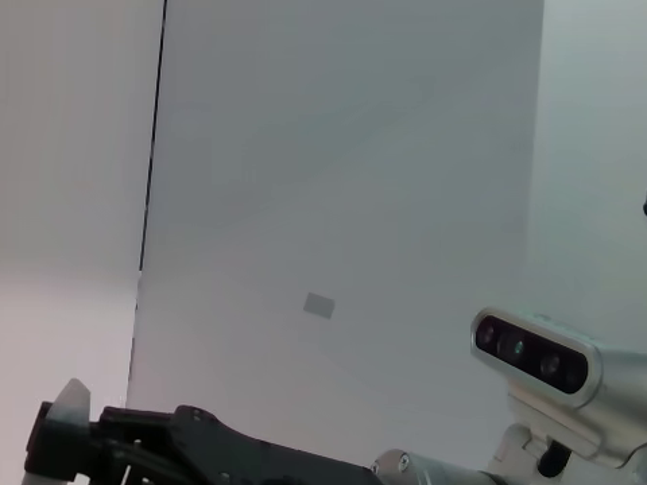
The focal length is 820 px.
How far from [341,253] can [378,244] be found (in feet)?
0.128

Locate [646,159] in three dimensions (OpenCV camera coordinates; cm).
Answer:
(94.8, -24.4, 248.4)

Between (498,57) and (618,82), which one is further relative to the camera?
(618,82)

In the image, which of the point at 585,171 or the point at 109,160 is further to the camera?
the point at 585,171

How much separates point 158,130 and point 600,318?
1.902 meters

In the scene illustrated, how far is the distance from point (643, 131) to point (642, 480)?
100.1 cm

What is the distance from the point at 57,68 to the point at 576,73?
2.100 m

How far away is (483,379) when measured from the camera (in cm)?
82.0

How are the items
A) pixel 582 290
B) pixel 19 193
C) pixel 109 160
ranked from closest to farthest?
pixel 19 193
pixel 109 160
pixel 582 290

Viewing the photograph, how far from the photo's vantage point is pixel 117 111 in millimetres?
818

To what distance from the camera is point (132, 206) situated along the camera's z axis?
861 mm

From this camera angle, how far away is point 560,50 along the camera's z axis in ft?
8.315

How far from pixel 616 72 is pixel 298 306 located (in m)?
1.968

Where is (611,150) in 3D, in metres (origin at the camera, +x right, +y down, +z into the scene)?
(0.854, -0.275, 2.502)

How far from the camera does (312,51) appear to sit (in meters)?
0.874

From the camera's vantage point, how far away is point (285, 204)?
86.8 cm

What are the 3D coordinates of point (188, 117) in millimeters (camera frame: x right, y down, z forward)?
(-148, -137, 893)

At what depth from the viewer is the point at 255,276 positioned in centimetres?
86.7

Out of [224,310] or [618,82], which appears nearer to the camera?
[224,310]

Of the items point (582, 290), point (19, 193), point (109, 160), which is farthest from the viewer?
point (582, 290)

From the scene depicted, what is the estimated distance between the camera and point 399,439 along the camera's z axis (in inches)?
32.60

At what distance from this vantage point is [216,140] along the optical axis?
88.6cm

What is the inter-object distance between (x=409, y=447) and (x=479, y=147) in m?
0.311
